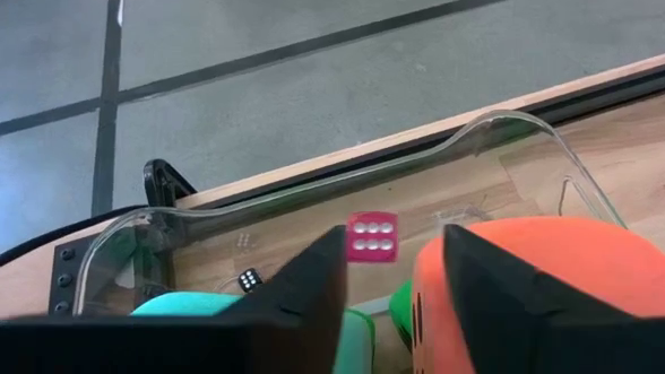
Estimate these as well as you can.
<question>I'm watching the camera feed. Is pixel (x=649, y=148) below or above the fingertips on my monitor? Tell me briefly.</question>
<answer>Pixel (x=649, y=148) appears above the fingertips in the photo.</answer>
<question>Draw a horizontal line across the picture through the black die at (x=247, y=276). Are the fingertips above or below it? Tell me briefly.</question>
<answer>The fingertips appear above the black die at (x=247, y=276) in the picture.</answer>
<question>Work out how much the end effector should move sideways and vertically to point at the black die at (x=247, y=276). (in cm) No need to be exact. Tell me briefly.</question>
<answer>I'd say 10 centimeters left and 11 centimeters down.</answer>
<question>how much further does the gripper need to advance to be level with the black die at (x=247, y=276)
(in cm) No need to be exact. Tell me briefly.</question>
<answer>Around 13 centimeters to go.</answer>
